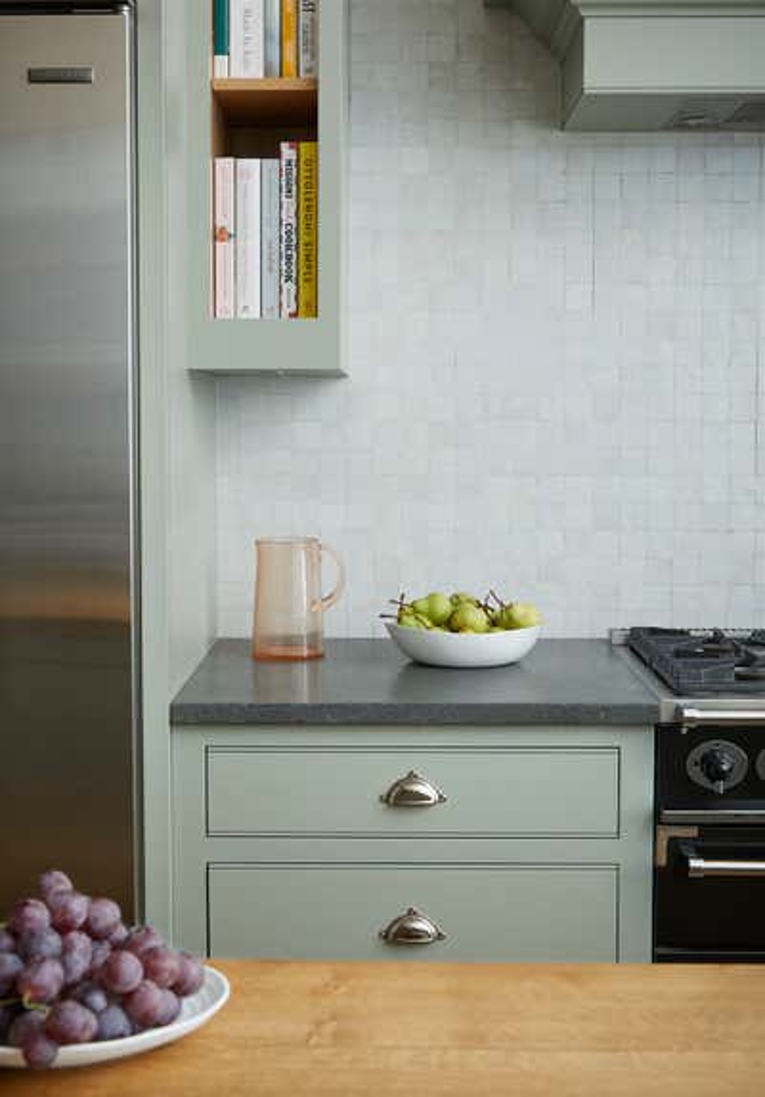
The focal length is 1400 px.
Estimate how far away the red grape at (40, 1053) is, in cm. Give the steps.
Edges: (40, 1031), (40, 1070)
Real size ≈ 3.0 cm
Apparent size = 1070 - 1031 = 39 px
Distance = focal length * real size / apparent size = 1400 * 3.0 / 39 = 107.7 cm
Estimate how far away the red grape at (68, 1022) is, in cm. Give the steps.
Edges: (45, 1022), (98, 1022)
Real size ≈ 4.0 cm
Apparent size = 98 - 45 = 53 px
Distance = focal length * real size / apparent size = 1400 * 4.0 / 53 = 105.7 cm
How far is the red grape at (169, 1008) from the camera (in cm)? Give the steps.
Edges: (168, 990), (162, 1026)
Real size ≈ 3.0 cm
Apparent size = sqrt((168 - 162)^2 + (1026 - 990)^2) = 36 px
Distance = focal length * real size / apparent size = 1400 * 3.0 / 36 = 116.7 cm
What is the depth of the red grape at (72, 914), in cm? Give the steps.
Edges: (48, 905), (90, 905)
Real size ≈ 3.3 cm
Apparent size = 90 - 48 = 42 px
Distance = focal length * real size / apparent size = 1400 * 3.3 / 42 = 110.0 cm
